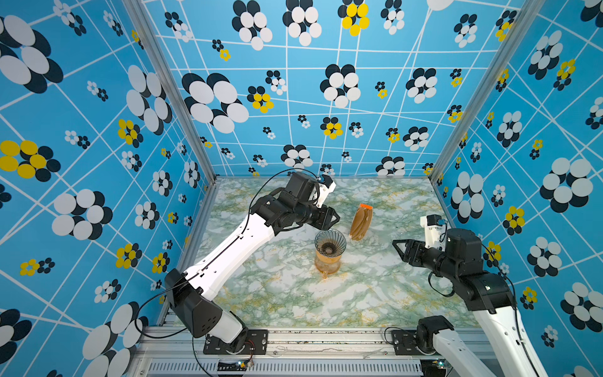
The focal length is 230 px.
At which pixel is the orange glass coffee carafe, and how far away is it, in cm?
(330, 268), 91.6 cm
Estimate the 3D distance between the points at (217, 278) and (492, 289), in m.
0.539
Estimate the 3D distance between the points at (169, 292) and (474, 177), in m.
1.136
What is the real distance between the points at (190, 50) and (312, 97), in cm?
46.4
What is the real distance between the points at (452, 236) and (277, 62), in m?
0.796
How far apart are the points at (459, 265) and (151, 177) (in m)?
0.964
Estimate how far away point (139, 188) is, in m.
0.753
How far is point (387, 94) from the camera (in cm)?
93.1
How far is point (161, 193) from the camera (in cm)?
86.5
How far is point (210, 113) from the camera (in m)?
0.988
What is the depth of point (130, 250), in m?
0.717
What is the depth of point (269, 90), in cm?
91.6
